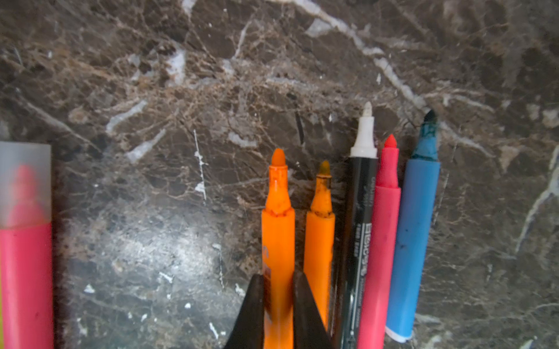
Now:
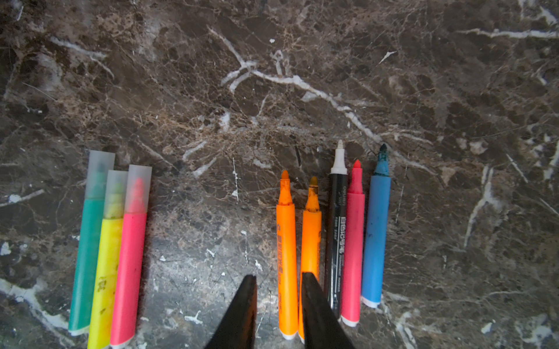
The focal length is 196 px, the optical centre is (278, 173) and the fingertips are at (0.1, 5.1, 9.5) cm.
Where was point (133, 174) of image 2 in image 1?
[11, 160]
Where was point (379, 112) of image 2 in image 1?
[425, 61]
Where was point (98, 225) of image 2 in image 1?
out of view
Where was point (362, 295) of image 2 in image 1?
[388, 327]
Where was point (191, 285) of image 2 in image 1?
[139, 324]
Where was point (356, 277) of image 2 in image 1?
[381, 305]
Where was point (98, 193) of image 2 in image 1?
out of view
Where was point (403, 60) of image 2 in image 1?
out of view
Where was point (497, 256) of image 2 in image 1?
[552, 262]
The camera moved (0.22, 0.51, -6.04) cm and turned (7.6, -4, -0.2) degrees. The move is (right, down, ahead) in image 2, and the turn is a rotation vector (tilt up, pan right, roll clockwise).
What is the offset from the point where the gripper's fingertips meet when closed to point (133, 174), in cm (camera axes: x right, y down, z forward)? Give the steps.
Same point in image 1: (11, 160)
Lens distortion: small
With the camera's turn undone = (11, 160) rotated by (-7.6, 4, 0.2) degrees = (47, 185)
Disparity in x = 47 - 133 = -86 px
Pixels from centre = 47 - 278 = -231 px
Depth = (focal length * move right - pixels from centre * move ahead) / disparity = (196 * 0.22 - (-231) * (-6.04)) / (-86) = (43.12 - 1395.24) / (-86) = -1352.12 / (-86) = 15.7 cm
Right of the camera = (x - centre x) * depth / focal length = (133 - 278) * 15.7 / 196 = -11.6 cm
Down from the camera = (y - centre y) * depth / focal length = (174 - 173) * 15.7 / 196 = 0.1 cm
Offset = (right, down, depth) - fingertips = (-11.6, 0.1, 15.7) - (0.1, 5.1, 9.5) = (-11.7, -5.0, 6.2) cm
Between the fingers? no
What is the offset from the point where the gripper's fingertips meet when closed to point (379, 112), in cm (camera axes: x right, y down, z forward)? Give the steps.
Same point in image 1: (425, 61)
Lens distortion: small
With the camera's turn undone = (425, 61) rotated by (-7.6, 4, 0.2) degrees = (437, 89)
Disparity in x = 437 - 379 = 58 px
Pixels from centre = 437 - 278 = 159 px
Depth = (focal length * move right - pixels from centre * move ahead) / disparity = (196 * 0.22 - 159 * (-6.04)) / 58 = (43.12 - (-960.36)) / 58 = 1003.48 / 58 = 17.3 cm
Right of the camera: about 9.0 cm
Down from the camera: about -5.0 cm
Offset = (right, down, depth) - fingertips = (9.0, -5.0, 17.3) - (0.1, 5.1, 9.5) = (8.9, -10.1, 7.8) cm
Between the fingers? no
